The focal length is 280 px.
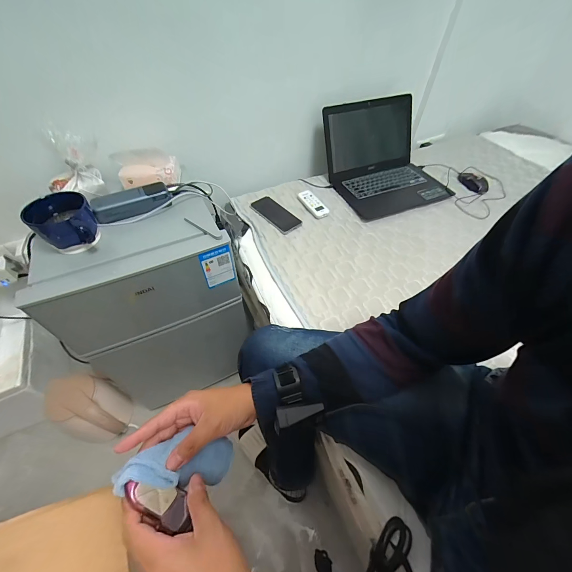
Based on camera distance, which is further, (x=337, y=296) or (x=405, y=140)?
(x=405, y=140)

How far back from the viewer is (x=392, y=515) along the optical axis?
1.423ft

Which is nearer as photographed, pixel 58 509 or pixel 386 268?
pixel 58 509

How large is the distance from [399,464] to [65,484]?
1.04 m

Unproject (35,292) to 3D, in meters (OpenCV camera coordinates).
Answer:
(-0.453, 0.011, 0.499)

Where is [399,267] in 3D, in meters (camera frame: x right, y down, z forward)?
(0.310, -0.050, 0.749)

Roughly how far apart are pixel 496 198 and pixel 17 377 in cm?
158.8

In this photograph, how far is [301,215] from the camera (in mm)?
861

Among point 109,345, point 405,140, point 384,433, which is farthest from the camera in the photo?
point 405,140

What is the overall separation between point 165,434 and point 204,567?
5.69 inches

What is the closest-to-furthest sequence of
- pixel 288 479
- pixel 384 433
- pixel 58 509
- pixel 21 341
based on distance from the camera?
pixel 58 509 → pixel 384 433 → pixel 288 479 → pixel 21 341

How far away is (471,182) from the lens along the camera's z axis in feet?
3.19

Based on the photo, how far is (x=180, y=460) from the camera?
0.33m

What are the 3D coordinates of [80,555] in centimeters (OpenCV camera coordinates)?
(-21.1, 27.7, 28.2)

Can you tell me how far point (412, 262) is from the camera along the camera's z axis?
76.3cm

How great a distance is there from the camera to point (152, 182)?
663mm

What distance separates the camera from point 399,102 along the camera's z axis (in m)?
0.96

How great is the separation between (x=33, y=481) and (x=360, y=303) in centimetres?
113.2

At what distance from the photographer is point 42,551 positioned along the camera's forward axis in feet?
0.90

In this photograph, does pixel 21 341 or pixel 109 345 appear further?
pixel 21 341

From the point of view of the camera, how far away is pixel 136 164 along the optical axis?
0.66m

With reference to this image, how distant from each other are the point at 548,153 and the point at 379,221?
857 mm

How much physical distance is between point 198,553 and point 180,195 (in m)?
0.63
